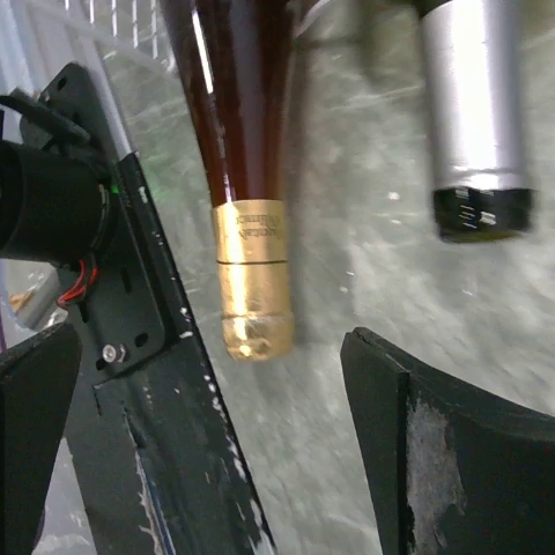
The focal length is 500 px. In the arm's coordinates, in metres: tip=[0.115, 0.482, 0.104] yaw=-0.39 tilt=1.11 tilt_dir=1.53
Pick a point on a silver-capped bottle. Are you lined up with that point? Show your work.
Silver-capped bottle: at (471, 116)
Spot straight below the gripper: (331, 338)
Offset right in the picture ≈ 0.070 m
Offset up in the picture ≈ 0.063 m
Picture right, in the arm's axes = (cos(yaw), sin(yaw)) = (cos(-0.39), sin(-0.39)) = (0.925, -0.380)
Picture up, in the arm's axes = (-sin(yaw), cos(yaw)) = (0.380, 0.925)
Move = offset right × picture right + offset up × picture up = 0.070 × (0.925, -0.380) + 0.063 × (0.380, 0.925) = (0.089, 0.032) m
New position = tip + move = (0.115, 0.482) + (0.089, 0.032) = (0.204, 0.514) m
Distance to move = √(0.089² + 0.032²) = 0.095 m
Lined up (within 0.02 m)? 0.095 ≥ 0.02, so no
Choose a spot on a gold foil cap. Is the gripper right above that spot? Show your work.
Gold foil cap: at (254, 283)
Spot straight below the gripper: (331, 338)
Offset right in the picture ≈ -0.012 m
Offset up in the picture ≈ 0.022 m
Picture right, in the arm's axes = (cos(yaw), sin(yaw)) = (cos(-0.39), sin(-0.39)) = (0.925, -0.380)
Picture up, in the arm's axes = (-sin(yaw), cos(yaw)) = (0.380, 0.925)
Move = offset right × picture right + offset up × picture up = -0.012 × (0.925, -0.380) + 0.022 × (0.380, 0.925) = (-0.003, 0.025) m
New position = tip + move = (0.115, 0.482) + (-0.003, 0.025) = (0.112, 0.507) m
Distance to move = √((-0.003)² + 0.025²) = 0.025 m
Lined up (within 0.02 m)? 0.025 ≥ 0.02, so no
